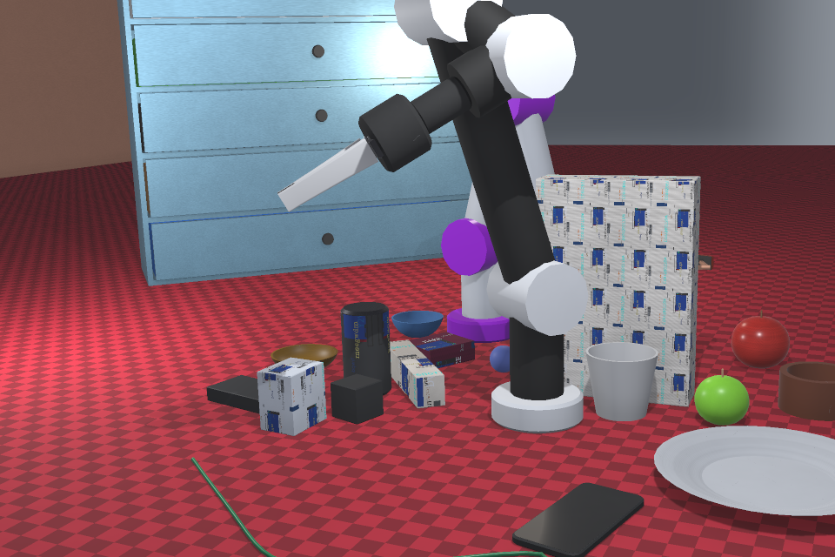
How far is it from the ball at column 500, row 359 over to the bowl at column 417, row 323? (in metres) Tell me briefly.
~0.23 m
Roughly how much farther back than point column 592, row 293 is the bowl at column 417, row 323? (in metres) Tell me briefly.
Something like 0.32 m.
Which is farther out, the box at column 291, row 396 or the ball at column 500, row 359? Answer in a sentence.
The ball is deeper.
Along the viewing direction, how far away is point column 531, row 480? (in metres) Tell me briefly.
Looks like 1.03 m.
